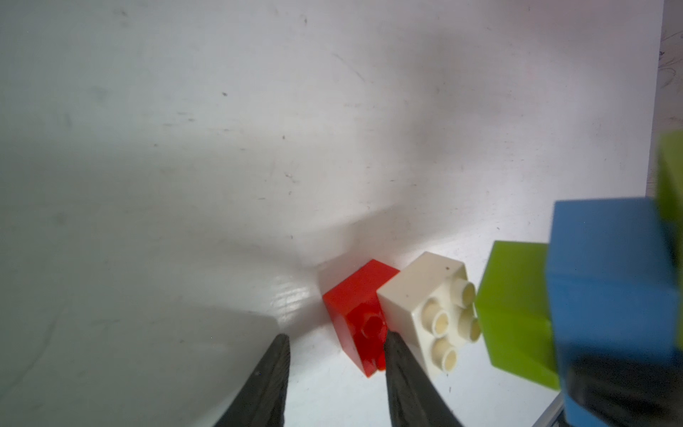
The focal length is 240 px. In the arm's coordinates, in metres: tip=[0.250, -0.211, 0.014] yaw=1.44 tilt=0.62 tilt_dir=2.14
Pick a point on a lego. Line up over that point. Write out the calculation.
Lego: at (428, 295)
Going straight down, the gripper lands at: (338, 345)
Error right in the picture ≈ 0.020 m
Error up in the picture ≈ 0.025 m
Picture right, in the arm's axes = (cos(yaw), sin(yaw)) = (cos(1.44), sin(1.44)) = (0.130, 0.991)
Picture up, in the arm's axes = (-sin(yaw), cos(yaw)) = (-0.991, 0.130)
Move = error right × picture right + error up × picture up = 0.020 × (0.130, 0.991) + 0.025 × (-0.991, 0.130) = (-0.022, 0.023) m
Goal = tip + move = (0.250, -0.211) + (-0.022, 0.023) = (0.228, -0.188) m
Length of the move = √((-0.022)² + 0.023²) = 0.032 m
Lined up already (within 0.02 m)? 0.032 ≥ 0.02, so no
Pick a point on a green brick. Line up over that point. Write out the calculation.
Green brick: at (513, 309)
Going straight down, the gripper lands at: (338, 345)
Error right in the picture ≈ 0.042 m
Error up in the picture ≈ 0.022 m
Picture right, in the arm's axes = (cos(yaw), sin(yaw)) = (cos(1.44), sin(1.44)) = (0.130, 0.991)
Picture up, in the arm's axes = (-sin(yaw), cos(yaw)) = (-0.991, 0.130)
Move = error right × picture right + error up × picture up = 0.042 × (0.130, 0.991) + 0.022 × (-0.991, 0.130) = (-0.016, 0.044) m
Goal = tip + move = (0.250, -0.211) + (-0.016, 0.044) = (0.234, -0.167) m
Length of the move = √((-0.016)² + 0.044²) = 0.047 m
Lined up already (within 0.02 m)? 0.047 ≥ 0.02, so no
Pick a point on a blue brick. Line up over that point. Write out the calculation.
Blue brick: at (601, 325)
Going straight down, the gripper lands at: (338, 345)
Error right in the picture ≈ 0.044 m
Error up in the picture ≈ 0.025 m
Picture right, in the arm's axes = (cos(yaw), sin(yaw)) = (cos(1.44), sin(1.44)) = (0.130, 0.991)
Picture up, in the arm's axes = (-sin(yaw), cos(yaw)) = (-0.991, 0.130)
Move = error right × picture right + error up × picture up = 0.044 × (0.130, 0.991) + 0.025 × (-0.991, 0.130) = (-0.019, 0.047) m
Goal = tip + move = (0.250, -0.211) + (-0.019, 0.047) = (0.231, -0.164) m
Length of the move = √((-0.019)² + 0.047²) = 0.051 m
Lined up already (within 0.02 m)? 0.051 ≥ 0.02, so no
